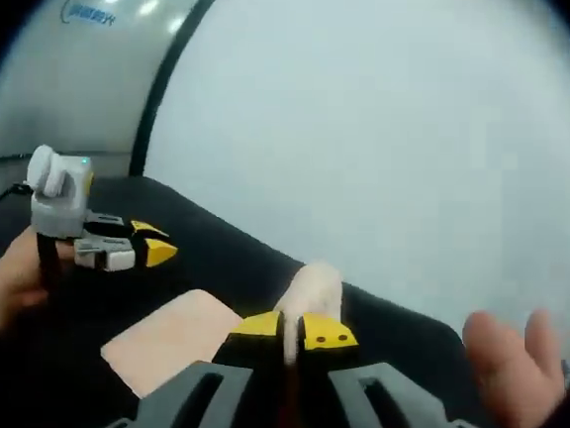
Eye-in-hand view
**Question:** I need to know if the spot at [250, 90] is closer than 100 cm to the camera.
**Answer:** yes

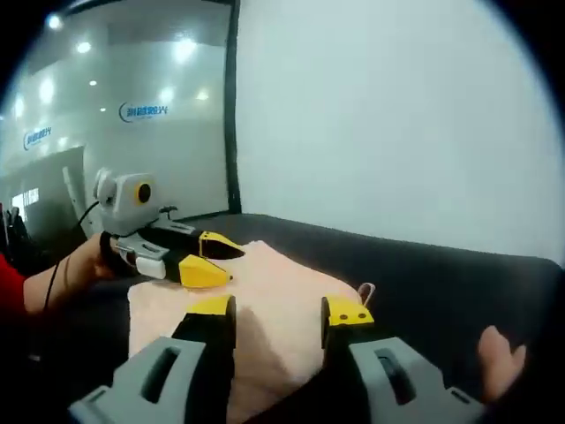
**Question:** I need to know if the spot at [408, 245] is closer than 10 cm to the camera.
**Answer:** no

